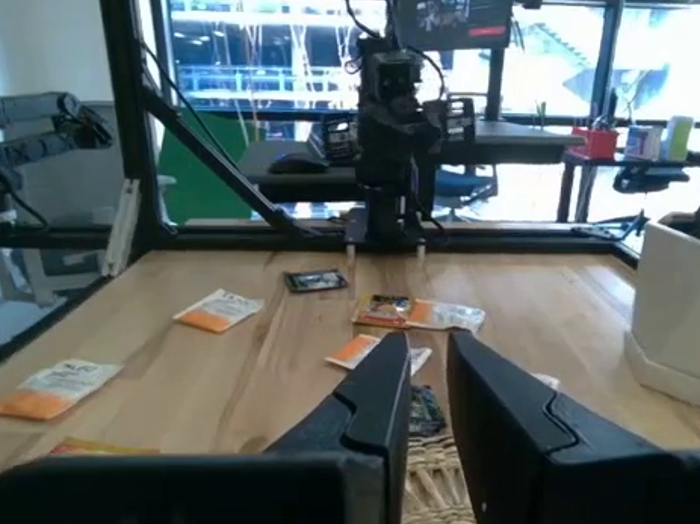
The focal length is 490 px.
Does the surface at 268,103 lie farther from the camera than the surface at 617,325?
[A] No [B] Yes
[B] Yes
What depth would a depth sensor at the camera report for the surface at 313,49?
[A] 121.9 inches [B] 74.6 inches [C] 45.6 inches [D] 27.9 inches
[A] 121.9 inches
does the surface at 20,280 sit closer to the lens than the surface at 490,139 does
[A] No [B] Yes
[B] Yes
